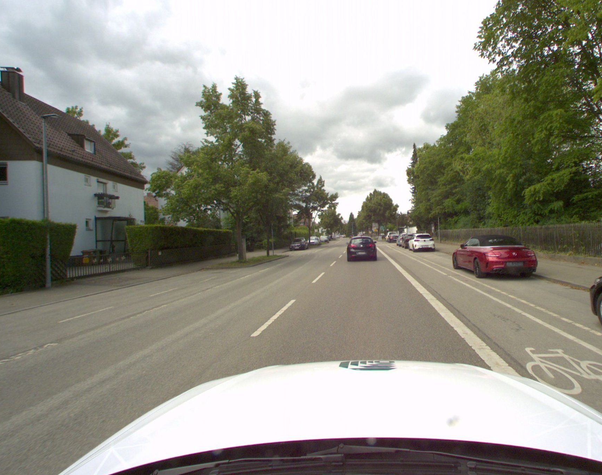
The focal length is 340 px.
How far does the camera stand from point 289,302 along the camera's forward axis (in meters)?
8.13

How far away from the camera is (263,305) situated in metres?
7.93

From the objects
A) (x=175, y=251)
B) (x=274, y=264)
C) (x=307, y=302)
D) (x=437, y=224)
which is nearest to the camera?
(x=307, y=302)

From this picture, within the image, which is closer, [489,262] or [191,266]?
[489,262]

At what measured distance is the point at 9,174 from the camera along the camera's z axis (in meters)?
22.5

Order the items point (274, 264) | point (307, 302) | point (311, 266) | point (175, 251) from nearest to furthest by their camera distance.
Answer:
point (307, 302)
point (311, 266)
point (274, 264)
point (175, 251)

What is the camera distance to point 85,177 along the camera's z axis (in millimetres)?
23490

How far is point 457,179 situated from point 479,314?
1180 inches

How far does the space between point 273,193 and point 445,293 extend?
21468 mm

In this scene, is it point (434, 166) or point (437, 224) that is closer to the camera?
point (434, 166)

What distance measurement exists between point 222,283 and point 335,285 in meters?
4.60

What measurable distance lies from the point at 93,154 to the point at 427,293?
82.3ft

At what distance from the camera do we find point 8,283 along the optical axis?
1325 centimetres

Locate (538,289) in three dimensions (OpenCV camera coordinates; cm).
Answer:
(613, 133, 782)

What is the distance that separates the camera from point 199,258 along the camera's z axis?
85.0 feet

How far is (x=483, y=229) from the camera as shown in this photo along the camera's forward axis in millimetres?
22124

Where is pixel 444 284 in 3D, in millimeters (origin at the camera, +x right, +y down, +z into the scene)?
(4167, 1363, 9268)

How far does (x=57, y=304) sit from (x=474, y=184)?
2503 cm

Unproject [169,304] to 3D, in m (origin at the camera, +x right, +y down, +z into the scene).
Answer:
(-3.19, 1.66, 9.38)

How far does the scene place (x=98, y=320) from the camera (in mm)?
7976

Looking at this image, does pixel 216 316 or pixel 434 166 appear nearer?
pixel 216 316

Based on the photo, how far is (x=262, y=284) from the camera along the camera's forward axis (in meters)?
11.8

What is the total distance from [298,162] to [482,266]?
16209 mm
